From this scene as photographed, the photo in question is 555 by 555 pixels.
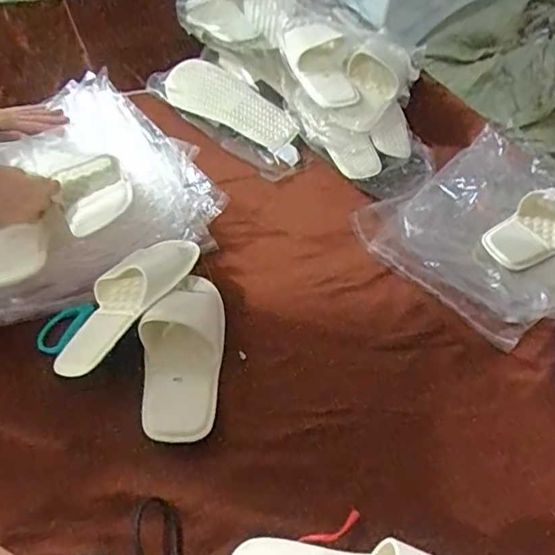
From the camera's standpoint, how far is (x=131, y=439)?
1.911ft

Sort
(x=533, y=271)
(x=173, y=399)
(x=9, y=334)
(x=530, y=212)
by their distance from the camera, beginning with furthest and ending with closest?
(x=530, y=212)
(x=533, y=271)
(x=9, y=334)
(x=173, y=399)

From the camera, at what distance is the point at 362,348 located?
70.9cm

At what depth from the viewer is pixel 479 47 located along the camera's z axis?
178.9 cm

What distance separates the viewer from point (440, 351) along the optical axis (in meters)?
0.708

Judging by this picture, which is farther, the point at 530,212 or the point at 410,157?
the point at 410,157

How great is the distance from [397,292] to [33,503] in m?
0.511

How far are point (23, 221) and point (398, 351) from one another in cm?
53.7

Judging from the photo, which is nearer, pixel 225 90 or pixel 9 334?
pixel 9 334

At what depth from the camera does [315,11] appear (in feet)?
3.379

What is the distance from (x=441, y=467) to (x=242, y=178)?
1.791 feet

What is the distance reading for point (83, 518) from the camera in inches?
21.06

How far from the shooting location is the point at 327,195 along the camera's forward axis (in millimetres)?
891

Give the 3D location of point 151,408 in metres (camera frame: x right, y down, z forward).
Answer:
(-0.134, 0.140, 0.578)

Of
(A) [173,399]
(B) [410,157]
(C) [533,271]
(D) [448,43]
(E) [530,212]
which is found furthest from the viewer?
(D) [448,43]

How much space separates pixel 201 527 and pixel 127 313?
0.255 meters

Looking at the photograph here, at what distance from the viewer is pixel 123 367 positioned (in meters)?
0.631

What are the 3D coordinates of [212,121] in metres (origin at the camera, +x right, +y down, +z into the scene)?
(-0.121, -0.286, 1.003)

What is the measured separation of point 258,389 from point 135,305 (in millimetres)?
179

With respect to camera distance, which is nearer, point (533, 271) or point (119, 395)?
point (119, 395)

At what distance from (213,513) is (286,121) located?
0.640 metres

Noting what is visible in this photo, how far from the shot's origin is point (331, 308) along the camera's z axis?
747 mm

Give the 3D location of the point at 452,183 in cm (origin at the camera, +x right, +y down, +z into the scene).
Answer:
(26.5, -14.2, 83.2)
